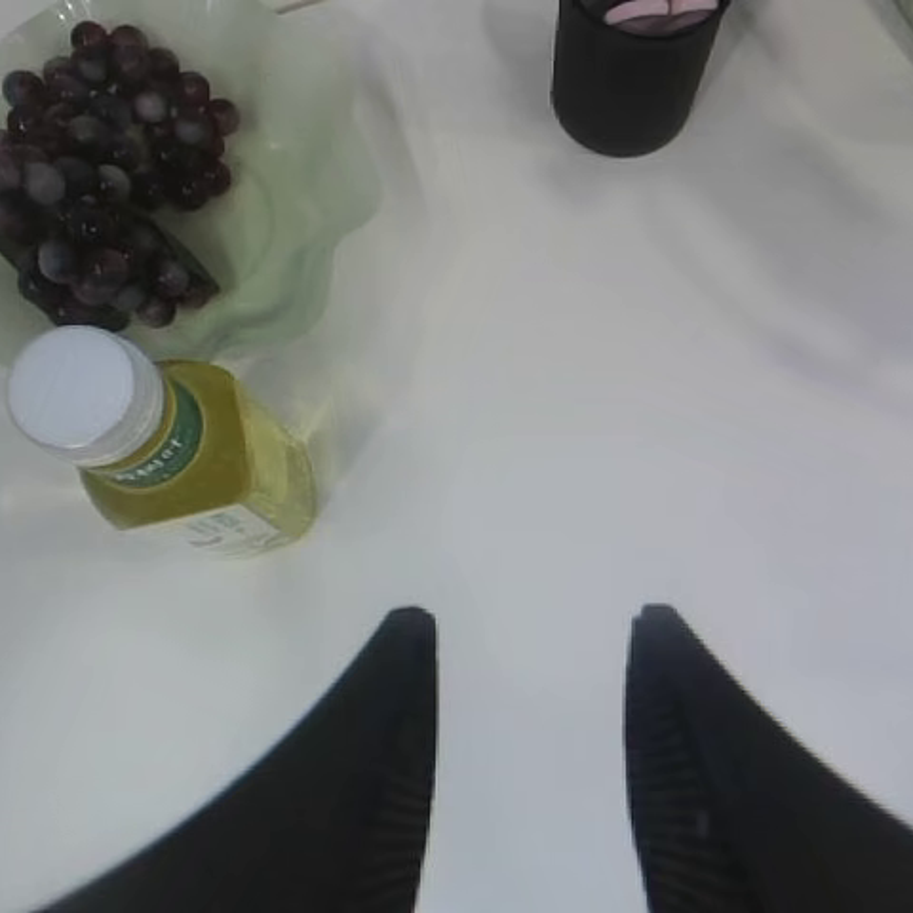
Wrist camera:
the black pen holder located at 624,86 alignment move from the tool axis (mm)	49 right, 62 up
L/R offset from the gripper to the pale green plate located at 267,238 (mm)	138 left
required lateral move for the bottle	left
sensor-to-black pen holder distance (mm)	453
